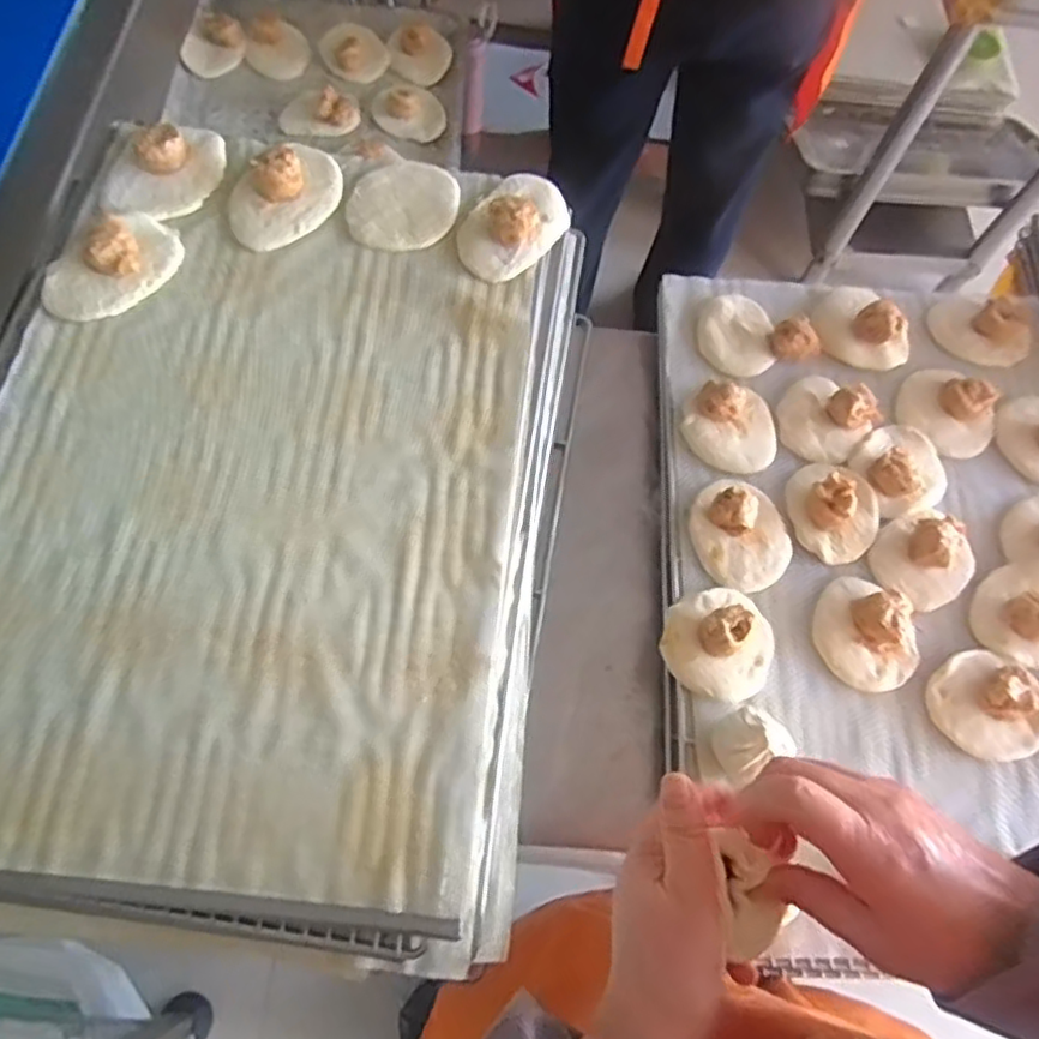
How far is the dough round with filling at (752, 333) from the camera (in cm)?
73.0
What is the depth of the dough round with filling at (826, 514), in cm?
65.1
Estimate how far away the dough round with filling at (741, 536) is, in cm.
64.0
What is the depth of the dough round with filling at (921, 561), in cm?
64.5
